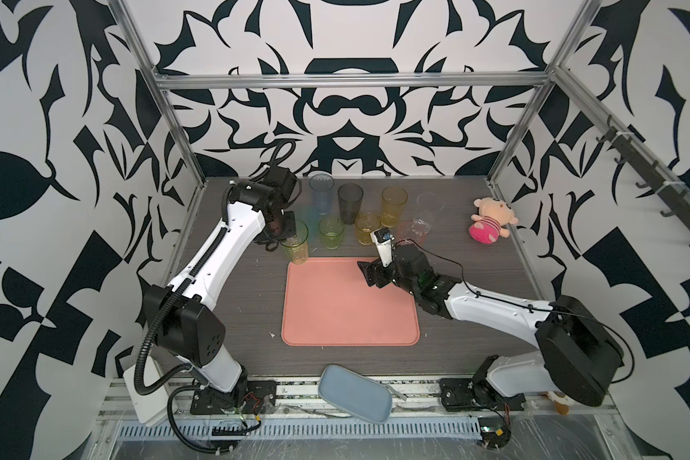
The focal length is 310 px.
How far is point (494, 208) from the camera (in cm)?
106.0
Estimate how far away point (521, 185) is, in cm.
111.4
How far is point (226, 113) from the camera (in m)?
1.056
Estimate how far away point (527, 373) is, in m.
0.540
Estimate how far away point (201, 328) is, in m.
0.436
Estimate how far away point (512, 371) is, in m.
0.576
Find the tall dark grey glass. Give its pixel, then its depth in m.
(350, 195), 1.020 m
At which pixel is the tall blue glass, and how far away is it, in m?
(321, 184), 1.066 m
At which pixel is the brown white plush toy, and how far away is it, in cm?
(563, 409), 72.5 cm
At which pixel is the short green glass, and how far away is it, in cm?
(329, 228), 105.1 cm
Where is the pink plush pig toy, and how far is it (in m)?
(494, 217), 1.041 m
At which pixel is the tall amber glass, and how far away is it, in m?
(393, 197), 1.004 m
